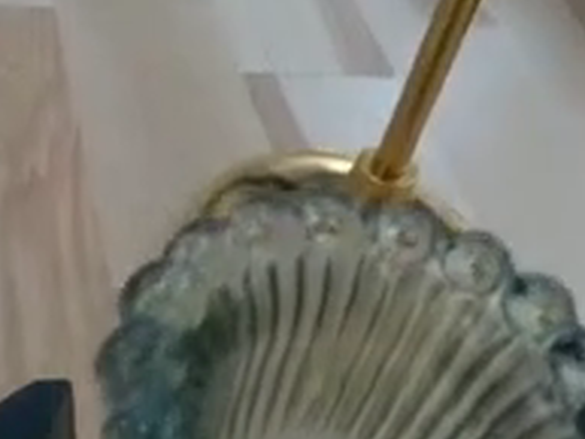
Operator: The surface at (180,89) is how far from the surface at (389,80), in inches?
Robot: About 2.4 in.
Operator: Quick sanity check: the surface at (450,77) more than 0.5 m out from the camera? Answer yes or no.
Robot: No.
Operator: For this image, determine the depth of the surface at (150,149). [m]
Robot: About 0.230 m.
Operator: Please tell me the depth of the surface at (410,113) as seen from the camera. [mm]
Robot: About 179 mm.
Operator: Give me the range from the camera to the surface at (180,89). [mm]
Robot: About 250 mm.
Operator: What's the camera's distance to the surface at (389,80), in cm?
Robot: About 27.6 cm.
